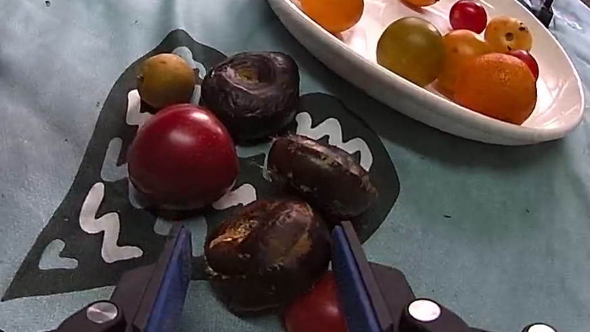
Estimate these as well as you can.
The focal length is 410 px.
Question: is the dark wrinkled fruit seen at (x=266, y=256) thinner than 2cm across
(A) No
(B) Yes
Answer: A

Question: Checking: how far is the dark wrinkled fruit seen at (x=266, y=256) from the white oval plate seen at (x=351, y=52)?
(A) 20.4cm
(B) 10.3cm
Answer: B

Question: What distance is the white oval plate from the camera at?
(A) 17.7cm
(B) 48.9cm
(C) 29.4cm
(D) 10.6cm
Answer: A

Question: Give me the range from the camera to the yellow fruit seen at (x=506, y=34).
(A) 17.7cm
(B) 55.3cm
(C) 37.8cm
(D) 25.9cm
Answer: D

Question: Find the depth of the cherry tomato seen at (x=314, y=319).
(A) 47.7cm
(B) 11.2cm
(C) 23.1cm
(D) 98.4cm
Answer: B

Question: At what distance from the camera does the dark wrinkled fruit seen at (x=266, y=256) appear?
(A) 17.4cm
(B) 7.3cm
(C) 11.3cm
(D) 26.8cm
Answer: C

